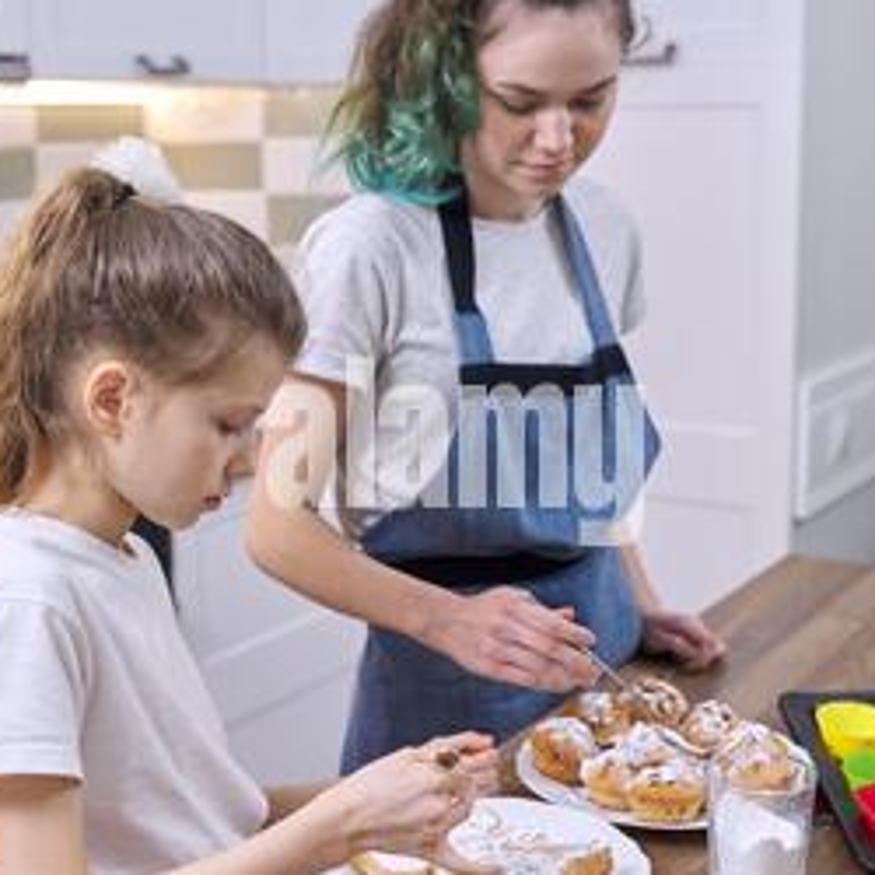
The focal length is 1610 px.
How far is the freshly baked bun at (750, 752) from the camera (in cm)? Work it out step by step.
Endpoints: (712, 761), (799, 762)
Actual span ≈ 5.7 cm
Span in the image = sqrt((799 - 712)^2 + (762 - 761)^2) = 87 px
Depth = focal length * actual span / span in the image = 1610 * 5.7 / 87 = 105.5 cm
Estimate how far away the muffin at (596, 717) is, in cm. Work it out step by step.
Endpoints: (577, 695), (625, 731)
Actual span ≈ 4.7 cm
Span in the image = sqrt((625 - 577)^2 + (731 - 695)^2) = 60 px
Depth = focal length * actual span / span in the image = 1610 * 4.7 / 60 = 126.1 cm
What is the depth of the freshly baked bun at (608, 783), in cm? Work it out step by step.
Endpoints: (612, 748), (612, 810)
Actual span ≈ 4.4 cm
Span in the image = 810 - 748 = 62 px
Depth = focal length * actual span / span in the image = 1610 * 4.4 / 62 = 114.3 cm
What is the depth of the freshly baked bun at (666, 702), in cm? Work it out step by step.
Endpoints: (635, 688), (688, 712)
Actual span ≈ 4.7 cm
Span in the image = sqrt((688 - 635)^2 + (712 - 688)^2) = 58 px
Depth = focal length * actual span / span in the image = 1610 * 4.7 / 58 = 130.5 cm
